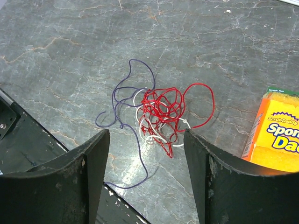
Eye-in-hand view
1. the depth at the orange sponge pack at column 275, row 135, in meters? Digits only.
0.178
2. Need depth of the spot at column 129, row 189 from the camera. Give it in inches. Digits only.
10.8
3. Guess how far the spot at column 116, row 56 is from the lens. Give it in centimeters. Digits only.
35.1
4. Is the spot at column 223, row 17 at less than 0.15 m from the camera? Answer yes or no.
no
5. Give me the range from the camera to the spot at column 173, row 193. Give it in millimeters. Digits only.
255
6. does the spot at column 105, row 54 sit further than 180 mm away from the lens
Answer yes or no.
yes
